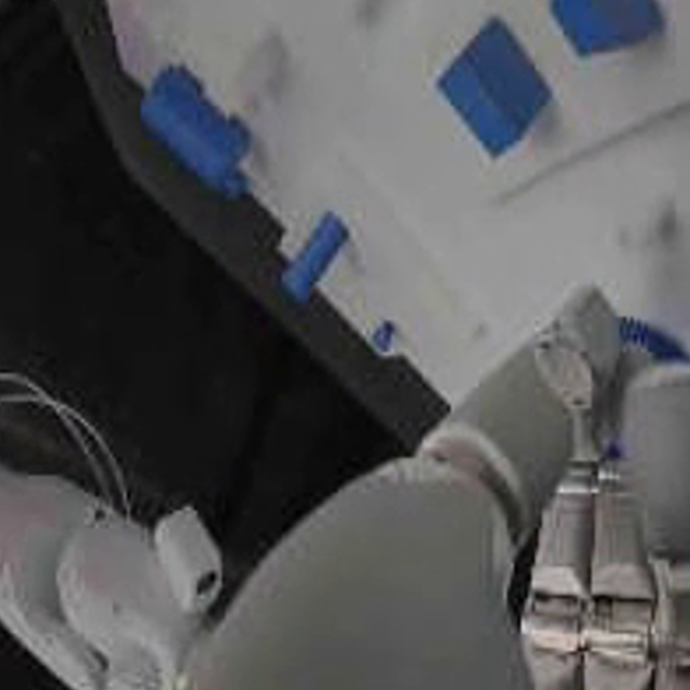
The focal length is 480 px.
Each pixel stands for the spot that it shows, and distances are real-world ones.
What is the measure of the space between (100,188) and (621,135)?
120.6 centimetres

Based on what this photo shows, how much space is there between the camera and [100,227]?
1069 mm

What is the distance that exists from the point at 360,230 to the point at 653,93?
6.54 inches

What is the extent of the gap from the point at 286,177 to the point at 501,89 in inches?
7.99

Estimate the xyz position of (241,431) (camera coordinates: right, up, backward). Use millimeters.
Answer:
(-259, -160, -1186)

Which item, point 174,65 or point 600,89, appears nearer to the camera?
point 600,89

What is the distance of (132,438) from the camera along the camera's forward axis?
1.084 m

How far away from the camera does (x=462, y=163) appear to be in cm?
16.3

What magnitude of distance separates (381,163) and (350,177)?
0.024 m

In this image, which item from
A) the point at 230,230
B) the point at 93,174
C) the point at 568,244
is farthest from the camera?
the point at 93,174

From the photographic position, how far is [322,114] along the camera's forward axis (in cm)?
21.2

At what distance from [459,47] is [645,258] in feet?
0.239

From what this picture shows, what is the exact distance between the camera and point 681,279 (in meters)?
0.119

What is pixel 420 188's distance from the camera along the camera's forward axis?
0.642 feet

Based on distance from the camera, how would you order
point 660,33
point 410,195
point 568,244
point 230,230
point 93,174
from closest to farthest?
point 660,33, point 568,244, point 410,195, point 230,230, point 93,174

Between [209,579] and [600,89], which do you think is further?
[209,579]

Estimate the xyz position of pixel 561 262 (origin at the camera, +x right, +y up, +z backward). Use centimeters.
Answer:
(7.4, 2.7, -15.9)

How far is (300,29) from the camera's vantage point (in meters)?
0.178

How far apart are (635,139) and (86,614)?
34.9 cm

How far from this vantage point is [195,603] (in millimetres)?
297

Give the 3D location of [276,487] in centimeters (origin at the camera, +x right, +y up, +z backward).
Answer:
(-17.9, -27.9, -119.7)

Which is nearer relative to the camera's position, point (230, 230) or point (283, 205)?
point (283, 205)

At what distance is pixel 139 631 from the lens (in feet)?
0.928
